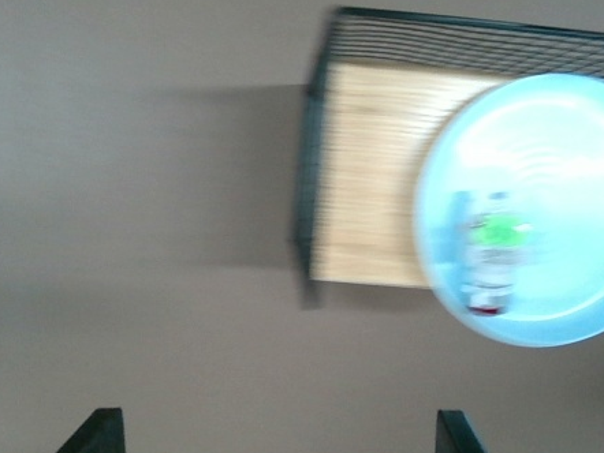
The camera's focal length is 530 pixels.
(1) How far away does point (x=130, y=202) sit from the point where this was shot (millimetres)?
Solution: 517 mm, roughly.
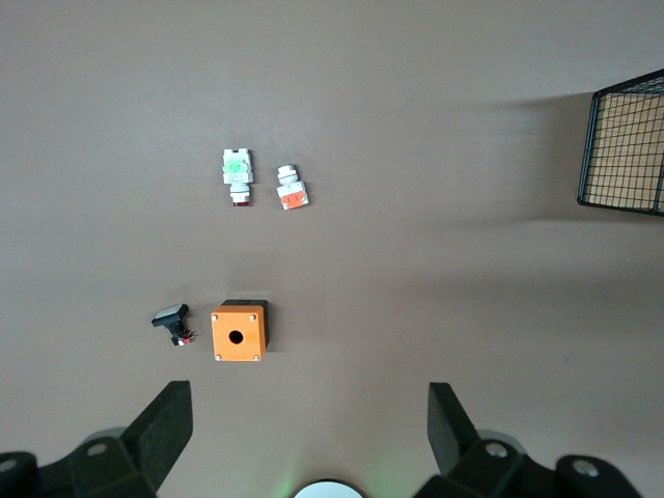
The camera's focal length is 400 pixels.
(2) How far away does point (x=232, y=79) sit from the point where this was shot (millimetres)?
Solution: 582 mm, roughly.
